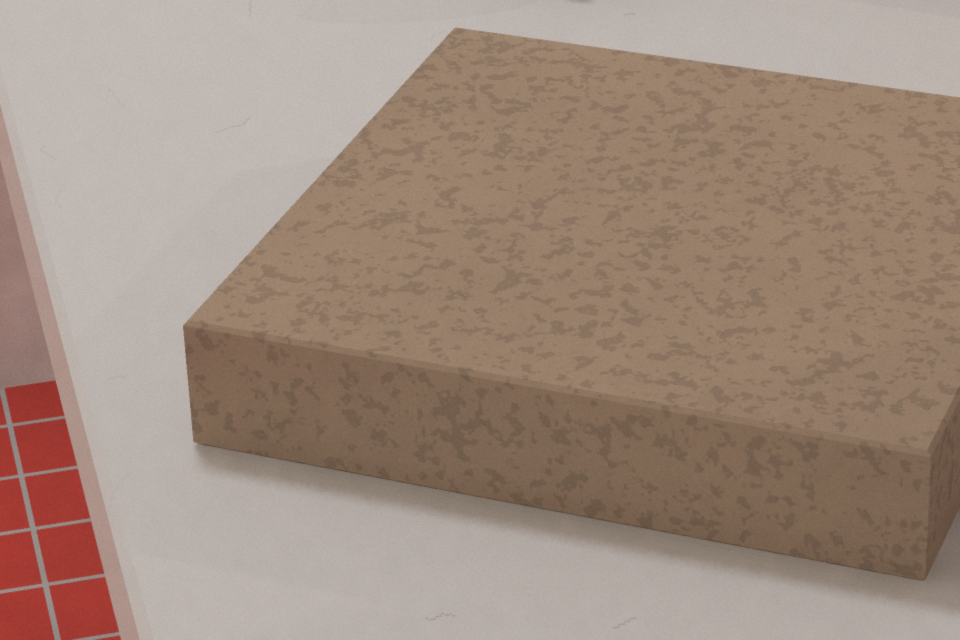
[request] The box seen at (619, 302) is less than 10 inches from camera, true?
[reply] no
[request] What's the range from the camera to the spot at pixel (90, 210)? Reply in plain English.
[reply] Somewhere near 26 inches.
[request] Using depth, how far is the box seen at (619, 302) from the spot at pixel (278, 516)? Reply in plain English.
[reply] It comes to 3 inches.
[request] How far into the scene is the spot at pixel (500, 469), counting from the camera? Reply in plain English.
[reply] 22 inches or so.
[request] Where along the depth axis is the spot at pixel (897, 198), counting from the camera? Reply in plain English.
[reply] Approximately 24 inches.
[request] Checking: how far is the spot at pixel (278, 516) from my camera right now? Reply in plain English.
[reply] 22 inches or so.
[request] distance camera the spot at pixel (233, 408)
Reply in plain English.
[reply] Maybe 23 inches.
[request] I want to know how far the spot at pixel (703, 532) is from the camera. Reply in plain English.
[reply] Approximately 22 inches.
